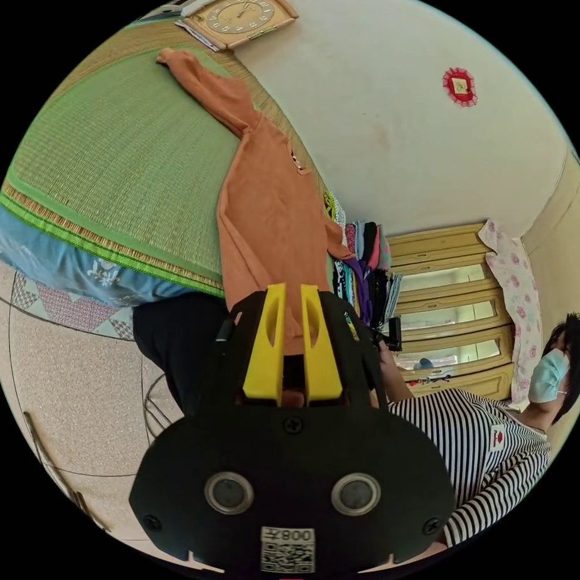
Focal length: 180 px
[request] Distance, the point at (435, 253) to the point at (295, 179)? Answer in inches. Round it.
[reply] 70 in.
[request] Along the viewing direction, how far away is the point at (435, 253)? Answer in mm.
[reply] 1539 mm.
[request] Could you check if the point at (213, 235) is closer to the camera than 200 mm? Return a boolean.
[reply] False
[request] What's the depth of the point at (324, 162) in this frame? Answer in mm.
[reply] 1067 mm.
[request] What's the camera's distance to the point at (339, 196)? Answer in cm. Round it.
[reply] 139 cm.
